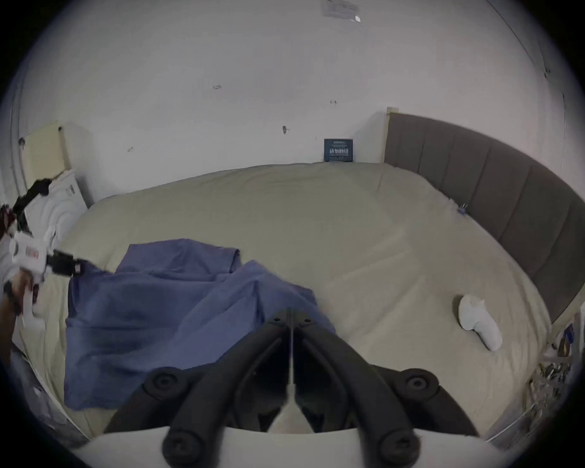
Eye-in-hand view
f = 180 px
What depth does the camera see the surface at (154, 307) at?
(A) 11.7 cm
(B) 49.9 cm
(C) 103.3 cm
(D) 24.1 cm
D
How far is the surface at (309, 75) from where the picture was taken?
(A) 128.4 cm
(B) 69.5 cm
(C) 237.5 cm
B
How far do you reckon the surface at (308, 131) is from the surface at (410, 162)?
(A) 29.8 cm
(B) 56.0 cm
B
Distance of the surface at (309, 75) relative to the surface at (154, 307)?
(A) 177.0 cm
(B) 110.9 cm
B
